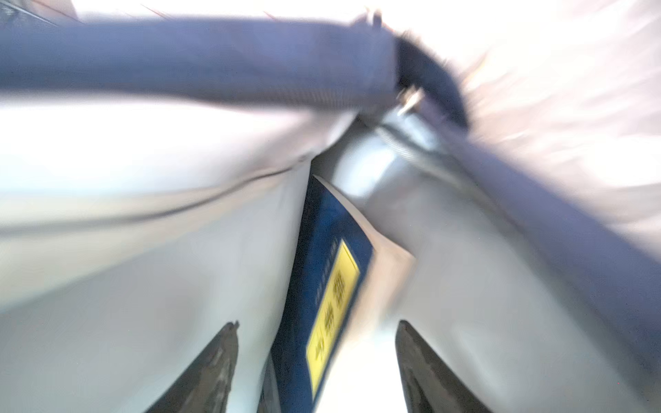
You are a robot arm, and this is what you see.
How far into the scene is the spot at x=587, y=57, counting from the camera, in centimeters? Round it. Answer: 11 centimeters
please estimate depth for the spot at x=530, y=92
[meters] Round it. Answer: 0.13 meters
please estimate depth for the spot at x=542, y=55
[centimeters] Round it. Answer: 13 centimeters
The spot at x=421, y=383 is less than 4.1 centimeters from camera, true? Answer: No
